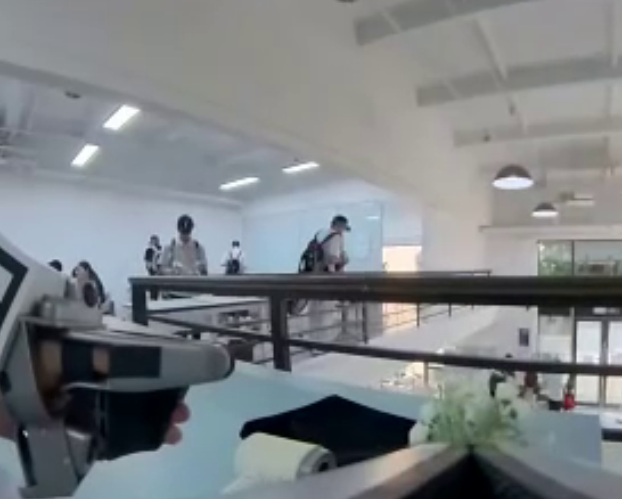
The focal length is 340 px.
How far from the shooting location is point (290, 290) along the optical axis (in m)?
1.314

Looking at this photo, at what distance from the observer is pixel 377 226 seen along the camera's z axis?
552.4 cm

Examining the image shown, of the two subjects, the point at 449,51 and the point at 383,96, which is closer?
the point at 449,51

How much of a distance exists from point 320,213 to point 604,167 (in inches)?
197.23

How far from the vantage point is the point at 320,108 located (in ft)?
12.254

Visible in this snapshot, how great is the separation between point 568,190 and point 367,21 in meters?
4.248

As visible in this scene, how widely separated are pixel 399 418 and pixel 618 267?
6.036m

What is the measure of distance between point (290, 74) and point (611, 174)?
5.275 m

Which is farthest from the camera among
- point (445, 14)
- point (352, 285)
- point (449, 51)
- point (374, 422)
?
point (449, 51)

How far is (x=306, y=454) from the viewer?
39.8cm

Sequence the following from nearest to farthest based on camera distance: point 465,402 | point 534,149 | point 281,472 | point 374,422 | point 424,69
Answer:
point 281,472 → point 465,402 → point 374,422 → point 424,69 → point 534,149

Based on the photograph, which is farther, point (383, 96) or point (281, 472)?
point (383, 96)

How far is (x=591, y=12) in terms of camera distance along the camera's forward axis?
2.371m

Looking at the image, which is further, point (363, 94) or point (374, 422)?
point (363, 94)

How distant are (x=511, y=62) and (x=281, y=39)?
9.396 ft

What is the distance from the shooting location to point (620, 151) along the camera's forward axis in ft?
13.386

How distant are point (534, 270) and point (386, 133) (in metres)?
3.423

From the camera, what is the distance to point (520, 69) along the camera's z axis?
373.1 centimetres

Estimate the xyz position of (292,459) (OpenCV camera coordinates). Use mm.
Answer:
(-39, 247, 397)

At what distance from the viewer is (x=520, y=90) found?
3782 millimetres

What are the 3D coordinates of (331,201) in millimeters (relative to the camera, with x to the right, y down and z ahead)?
(327, -813, 6085)

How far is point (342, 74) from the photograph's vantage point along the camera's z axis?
12.730ft

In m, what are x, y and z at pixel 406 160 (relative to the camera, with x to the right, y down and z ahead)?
(1.318, -1.323, 4.903)
